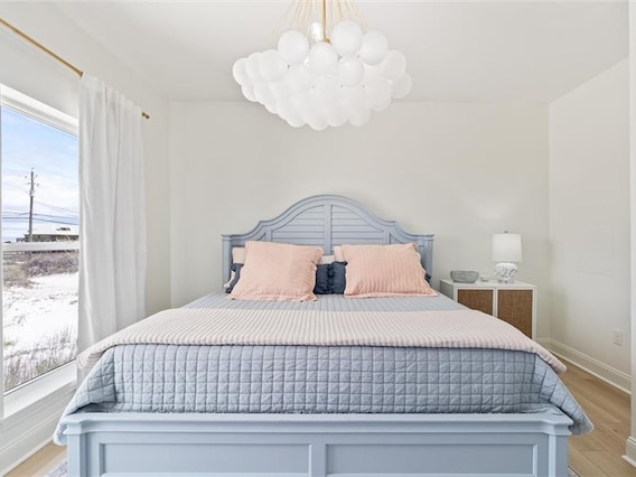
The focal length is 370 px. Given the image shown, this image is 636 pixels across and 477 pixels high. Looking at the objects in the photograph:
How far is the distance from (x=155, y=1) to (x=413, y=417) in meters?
2.59

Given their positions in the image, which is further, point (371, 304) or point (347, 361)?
point (371, 304)

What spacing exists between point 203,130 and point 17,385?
2537mm

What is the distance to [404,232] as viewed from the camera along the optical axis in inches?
139

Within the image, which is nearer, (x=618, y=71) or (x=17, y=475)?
(x=17, y=475)

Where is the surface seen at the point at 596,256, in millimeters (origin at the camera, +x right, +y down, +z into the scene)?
(2320, 154, 3011)

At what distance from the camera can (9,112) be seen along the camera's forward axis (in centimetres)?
208

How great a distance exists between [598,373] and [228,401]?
9.93 ft

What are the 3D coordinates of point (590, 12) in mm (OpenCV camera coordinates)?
(1642, -1359, 2176)

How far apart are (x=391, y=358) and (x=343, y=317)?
47 centimetres

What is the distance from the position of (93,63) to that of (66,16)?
0.31m

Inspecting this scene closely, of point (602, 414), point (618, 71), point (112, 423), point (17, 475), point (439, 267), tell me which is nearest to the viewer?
point (112, 423)

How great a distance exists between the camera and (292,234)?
3.56 meters

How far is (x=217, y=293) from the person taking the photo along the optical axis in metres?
3.03

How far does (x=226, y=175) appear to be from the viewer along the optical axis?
12.2 feet

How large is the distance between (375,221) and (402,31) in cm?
162

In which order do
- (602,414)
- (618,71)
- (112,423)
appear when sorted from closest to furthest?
(112,423), (602,414), (618,71)

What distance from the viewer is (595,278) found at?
3.04 meters

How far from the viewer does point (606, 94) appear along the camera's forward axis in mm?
2907

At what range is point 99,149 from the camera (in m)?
2.42

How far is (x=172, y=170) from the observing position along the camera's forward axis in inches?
147

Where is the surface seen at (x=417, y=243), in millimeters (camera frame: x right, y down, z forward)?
(939, 47, 3483)
